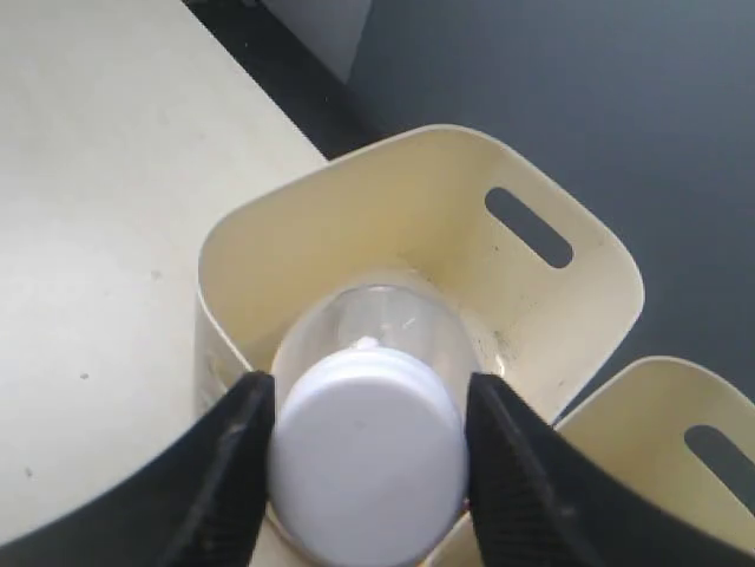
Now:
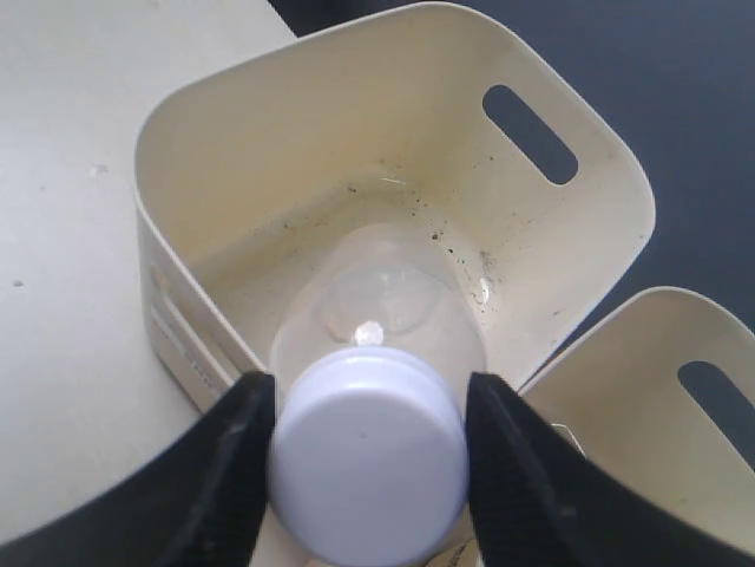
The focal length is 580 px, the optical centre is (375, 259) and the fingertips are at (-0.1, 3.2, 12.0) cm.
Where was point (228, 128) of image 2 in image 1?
[272, 235]
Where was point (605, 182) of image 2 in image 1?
[598, 265]
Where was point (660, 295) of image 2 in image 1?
[652, 364]
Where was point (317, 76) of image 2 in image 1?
[346, 190]
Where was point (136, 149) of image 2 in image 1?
[200, 254]
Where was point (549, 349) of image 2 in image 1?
[556, 413]
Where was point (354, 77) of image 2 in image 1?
[375, 188]
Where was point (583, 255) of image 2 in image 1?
[584, 331]
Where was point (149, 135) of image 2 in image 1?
[209, 244]
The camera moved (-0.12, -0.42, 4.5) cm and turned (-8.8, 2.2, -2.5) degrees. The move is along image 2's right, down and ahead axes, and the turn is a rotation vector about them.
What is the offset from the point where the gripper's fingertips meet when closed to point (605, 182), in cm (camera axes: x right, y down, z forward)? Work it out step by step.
Same point in image 1: (598, 265)
Lens distortion: small
Without the rotation = (598, 265) rotated by (8.8, -2.2, 2.5) degrees = (576, 185)
Shift in x = 576 - 605 = -29 px
Pixels from centre = 576 - 375 = 201 px
Depth = (focal length · move right - pixels from centre · move ahead) / shift = (580 · (-0.12) - 201 · 4.5) / (-29) = (-69.6 - 904.5) / (-29) = -974.1 / (-29) = 33.6 cm
Right of the camera = (x - centre x) · depth / focal length = (605 - 375) · 33.6 / 580 = 13.3 cm
Down from the camera = (y - centre y) · depth / focal length = (182 - 259) · 33.6 / 580 = -4.5 cm
From the fingertips = (right, down, depth) - fingertips = (13.3, -4.5, 33.6) - (-0.1, 3.2, 12.0) = (13.4, -7.7, 21.6) cm
Would the fingertips close on that exact spot? no
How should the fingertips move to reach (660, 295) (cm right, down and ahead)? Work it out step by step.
Same point in image 1: (652, 364)
Lens distortion: small
Without the rotation = (652, 364) rotated by (8.8, -2.2, 2.5) degrees = (618, 284)
Shift in x = 618 - 660 = -42 px
Pixels from centre = 618 - 375 = 243 px
Depth = (focal length · move right - pixels from centre · move ahead) / shift = (580 · (-0.12) - 243 · 4.5) / (-42) = (-69.6 - 1093.5) / (-42) = -1163.1 / (-42) = 27.7 cm
Right of the camera ≈ 13.4 cm
Down from the camera ≈ 1.7 cm
From the fingertips = (right, down, depth) - fingertips = (13.4, 1.7, 27.7) - (-0.1, 3.2, 12.0) = (13.5, -1.5, 15.7) cm
Would the fingertips close on that exact spot? no
